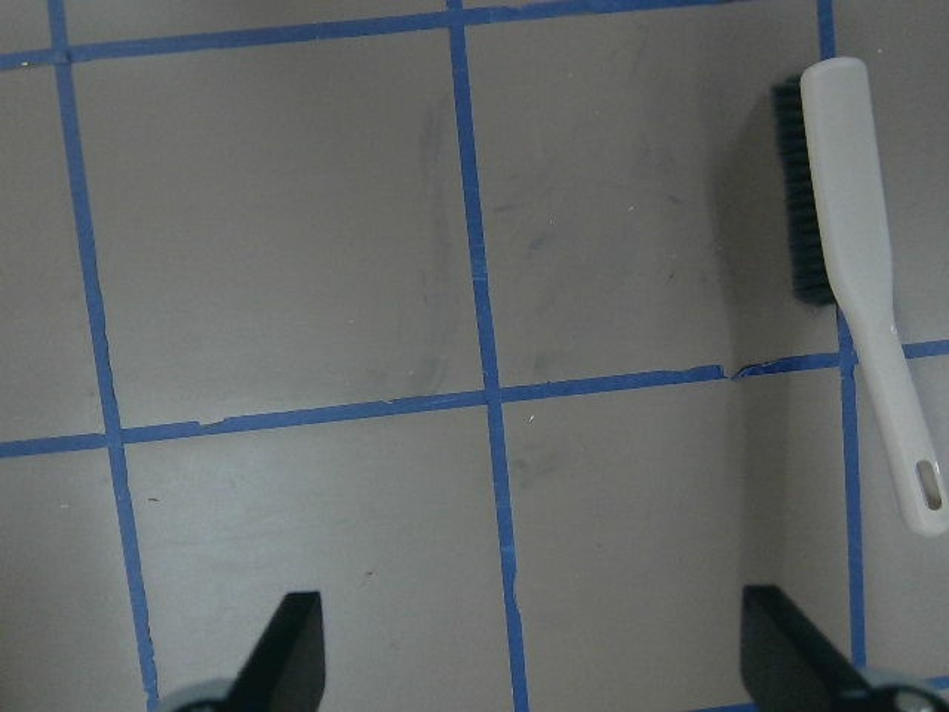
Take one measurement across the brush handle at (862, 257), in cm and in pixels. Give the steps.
Physical size ≈ 26.9 cm
Opposite edges: (825, 61), (914, 531)
Size in the image = √((914 - 825)² + (531 - 61)²) = 478 px
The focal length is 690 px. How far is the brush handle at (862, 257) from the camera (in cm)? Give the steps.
Depth = focal length · physical size / size in the image = 690 · 26.9 / 478 = 38.8 cm
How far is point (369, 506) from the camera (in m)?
0.452
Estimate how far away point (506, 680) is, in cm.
46.7
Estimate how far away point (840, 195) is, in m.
0.396
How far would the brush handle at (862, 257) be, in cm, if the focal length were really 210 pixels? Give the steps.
Depth = focal length · physical size / size in the image = 210 · 26.9 / 478 = 11.8 cm
